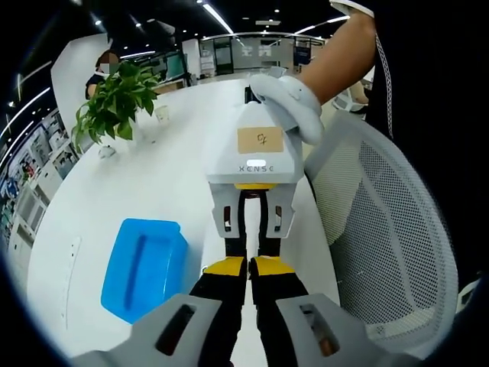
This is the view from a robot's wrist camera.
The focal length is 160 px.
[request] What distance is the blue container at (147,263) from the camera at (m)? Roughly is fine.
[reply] Somewhere near 0.21 meters.
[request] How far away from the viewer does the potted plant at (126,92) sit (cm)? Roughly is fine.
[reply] Around 34 centimeters.
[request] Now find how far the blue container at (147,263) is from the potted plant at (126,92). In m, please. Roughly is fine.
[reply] Just about 0.50 meters.
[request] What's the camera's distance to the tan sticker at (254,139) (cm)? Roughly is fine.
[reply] About 9 centimeters.
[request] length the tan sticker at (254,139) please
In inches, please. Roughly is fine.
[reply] 1 inch or so.
